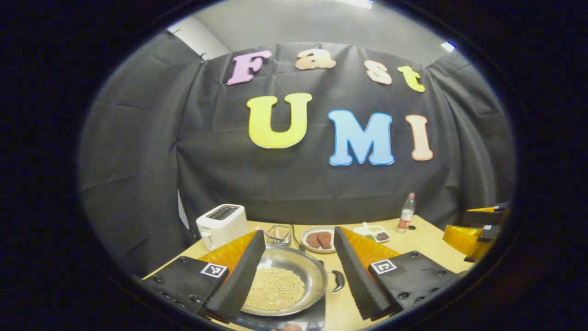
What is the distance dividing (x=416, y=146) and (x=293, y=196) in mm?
815

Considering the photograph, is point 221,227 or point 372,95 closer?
point 221,227

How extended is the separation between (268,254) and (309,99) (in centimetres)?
82.7

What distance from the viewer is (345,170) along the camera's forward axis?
2.372 feet

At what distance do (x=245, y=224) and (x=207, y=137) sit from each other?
2.016 ft

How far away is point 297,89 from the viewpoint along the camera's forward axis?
0.73 m

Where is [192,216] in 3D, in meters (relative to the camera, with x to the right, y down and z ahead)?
(-0.726, 0.402, 0.809)

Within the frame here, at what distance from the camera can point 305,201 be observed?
0.76 m

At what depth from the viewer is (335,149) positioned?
0.73 meters

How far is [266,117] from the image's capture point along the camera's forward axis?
745 millimetres

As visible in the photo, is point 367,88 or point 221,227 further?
point 367,88

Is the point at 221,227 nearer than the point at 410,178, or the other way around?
the point at 221,227

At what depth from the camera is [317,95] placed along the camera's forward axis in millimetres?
724

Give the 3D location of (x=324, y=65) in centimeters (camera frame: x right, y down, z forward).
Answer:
(19.0, -73.5, 70.9)

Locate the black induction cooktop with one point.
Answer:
(318, 316)

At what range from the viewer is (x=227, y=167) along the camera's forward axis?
0.78 m

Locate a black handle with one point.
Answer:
(338, 281)

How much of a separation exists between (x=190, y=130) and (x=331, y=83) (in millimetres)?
952

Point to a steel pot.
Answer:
(296,263)

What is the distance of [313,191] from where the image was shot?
75.1 cm
